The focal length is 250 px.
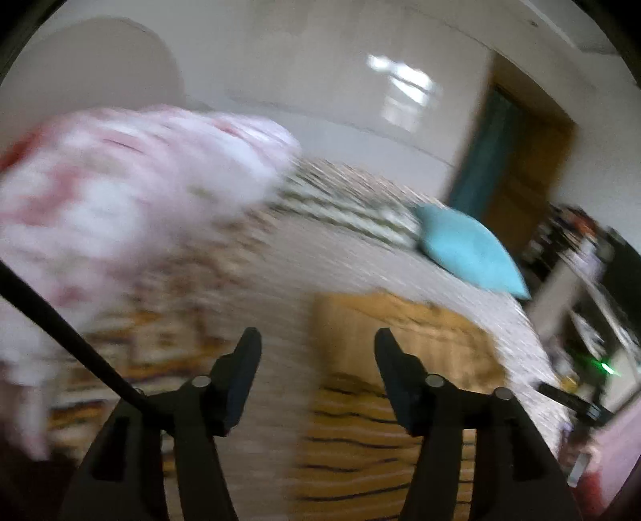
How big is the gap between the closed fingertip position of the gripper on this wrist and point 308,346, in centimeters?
25.7

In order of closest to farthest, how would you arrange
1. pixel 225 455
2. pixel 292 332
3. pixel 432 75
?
1. pixel 225 455
2. pixel 292 332
3. pixel 432 75

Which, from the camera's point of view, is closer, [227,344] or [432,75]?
[227,344]

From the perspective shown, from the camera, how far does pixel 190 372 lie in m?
0.282

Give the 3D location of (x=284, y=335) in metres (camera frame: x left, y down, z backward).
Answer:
(0.055, 0.104, -0.376)

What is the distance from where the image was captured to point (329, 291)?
1.609ft

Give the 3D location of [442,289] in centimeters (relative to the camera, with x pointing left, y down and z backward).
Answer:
(-33.5, 5.7, -61.0)

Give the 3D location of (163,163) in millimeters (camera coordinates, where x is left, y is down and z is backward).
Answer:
(238, -160, -296)

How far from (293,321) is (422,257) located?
0.497 meters

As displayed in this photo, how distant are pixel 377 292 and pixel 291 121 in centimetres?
193.8

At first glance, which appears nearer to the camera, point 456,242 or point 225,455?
point 225,455

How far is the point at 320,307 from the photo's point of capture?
443 mm

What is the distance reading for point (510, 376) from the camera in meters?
0.409

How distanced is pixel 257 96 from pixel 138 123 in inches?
76.29

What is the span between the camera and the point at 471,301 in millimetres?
609

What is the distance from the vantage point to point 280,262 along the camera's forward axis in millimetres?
518

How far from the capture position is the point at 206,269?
1.457ft

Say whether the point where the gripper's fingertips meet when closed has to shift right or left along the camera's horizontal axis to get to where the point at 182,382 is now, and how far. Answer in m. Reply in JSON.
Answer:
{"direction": "left", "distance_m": 0.182}

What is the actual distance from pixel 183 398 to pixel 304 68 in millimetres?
2273

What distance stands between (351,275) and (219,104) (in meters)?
2.020

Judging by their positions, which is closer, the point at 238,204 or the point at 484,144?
the point at 238,204

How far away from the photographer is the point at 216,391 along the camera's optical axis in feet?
0.234

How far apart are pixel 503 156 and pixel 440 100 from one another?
5.291 feet

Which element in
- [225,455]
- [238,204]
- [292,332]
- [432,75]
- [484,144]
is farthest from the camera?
[484,144]

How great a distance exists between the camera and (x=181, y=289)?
38.4 centimetres

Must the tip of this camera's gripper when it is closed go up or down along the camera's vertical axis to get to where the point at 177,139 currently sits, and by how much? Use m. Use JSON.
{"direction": "up", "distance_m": 0.248}

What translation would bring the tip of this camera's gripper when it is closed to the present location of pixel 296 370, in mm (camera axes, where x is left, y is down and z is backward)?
(33, 111, -203)
